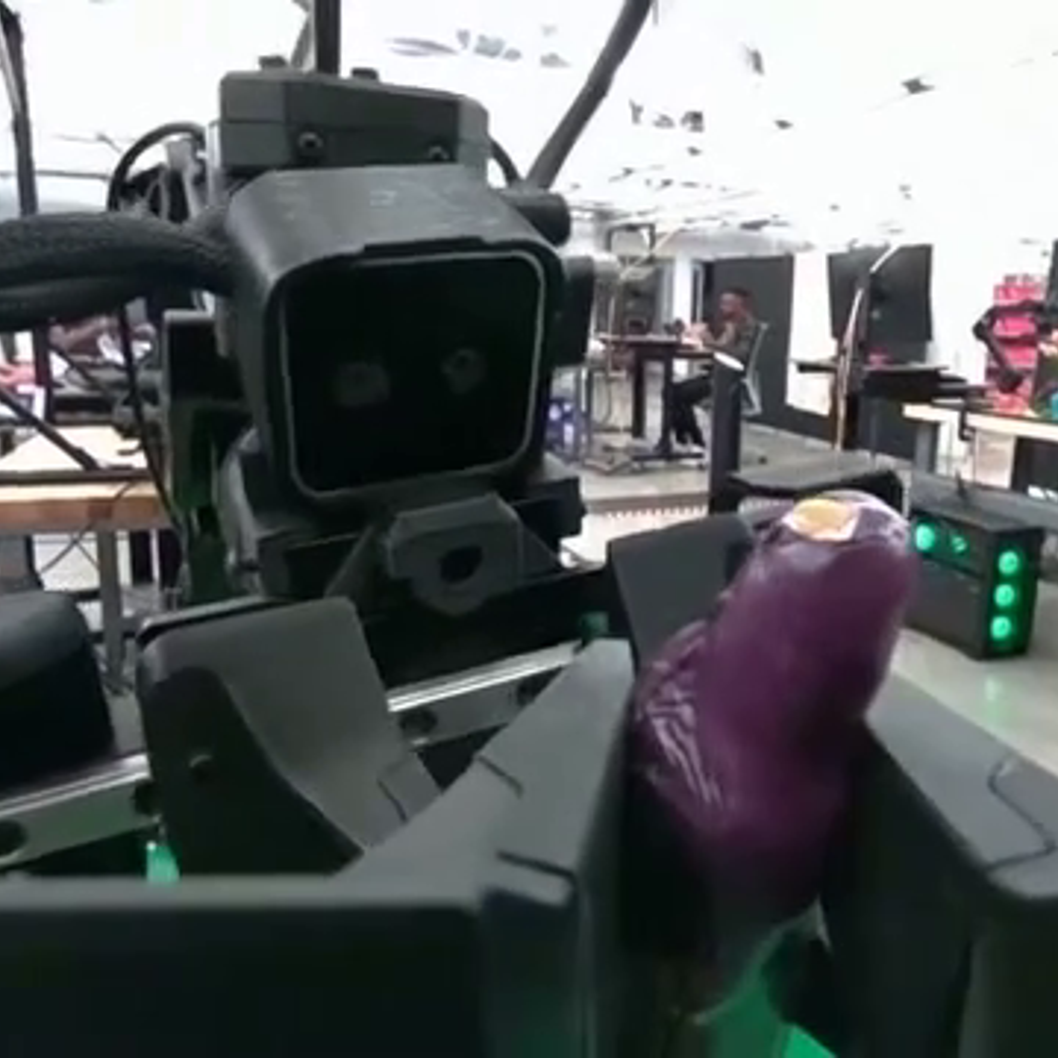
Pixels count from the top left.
Input: How far from the camera would you say the dark purple toy eggplant is? Measure in inches. Round it. Format: JSON
Output: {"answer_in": 3}
